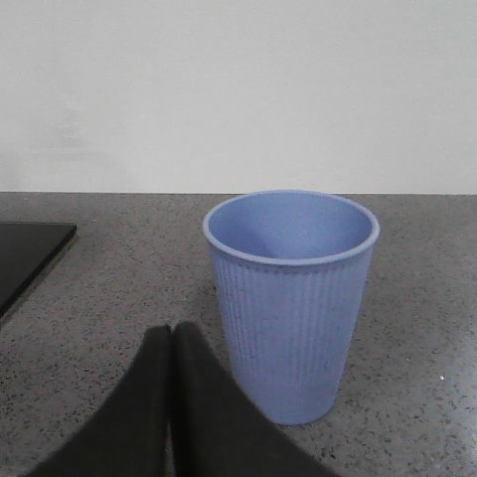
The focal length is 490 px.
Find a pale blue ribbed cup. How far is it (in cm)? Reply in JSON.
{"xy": [291, 250], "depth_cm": 28.1}
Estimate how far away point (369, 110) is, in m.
0.492
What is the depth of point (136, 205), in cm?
54.5
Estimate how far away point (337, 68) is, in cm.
48.0
